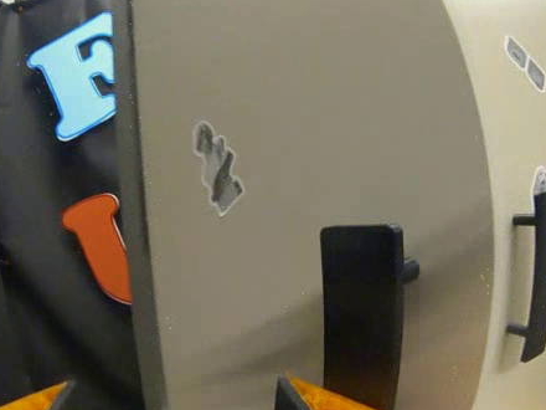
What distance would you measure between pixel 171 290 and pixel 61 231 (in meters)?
0.701

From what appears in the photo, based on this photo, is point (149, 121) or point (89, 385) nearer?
point (149, 121)

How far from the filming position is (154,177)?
296 millimetres

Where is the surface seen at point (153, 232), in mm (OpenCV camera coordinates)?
(-92, 25, 297)

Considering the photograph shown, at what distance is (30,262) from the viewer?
821mm

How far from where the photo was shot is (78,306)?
85.3 centimetres

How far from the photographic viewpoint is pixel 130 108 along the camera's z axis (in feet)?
0.968

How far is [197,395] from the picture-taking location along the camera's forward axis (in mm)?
278

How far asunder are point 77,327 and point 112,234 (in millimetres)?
290

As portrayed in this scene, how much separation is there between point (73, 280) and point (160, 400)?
2.215 feet

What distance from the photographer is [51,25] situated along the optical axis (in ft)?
2.749

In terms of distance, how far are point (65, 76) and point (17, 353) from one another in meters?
0.807

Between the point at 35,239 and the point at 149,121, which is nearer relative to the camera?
the point at 149,121

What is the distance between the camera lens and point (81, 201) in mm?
855

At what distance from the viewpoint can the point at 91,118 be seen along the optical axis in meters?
0.846

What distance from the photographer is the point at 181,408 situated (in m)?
0.289

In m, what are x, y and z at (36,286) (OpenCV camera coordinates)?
(-0.567, 0.231, 0.823)

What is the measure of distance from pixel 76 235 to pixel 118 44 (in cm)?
69.6

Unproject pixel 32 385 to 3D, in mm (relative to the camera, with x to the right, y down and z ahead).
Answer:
(-594, 547, 792)

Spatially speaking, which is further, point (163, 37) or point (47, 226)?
point (47, 226)

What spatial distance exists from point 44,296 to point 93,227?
240 millimetres
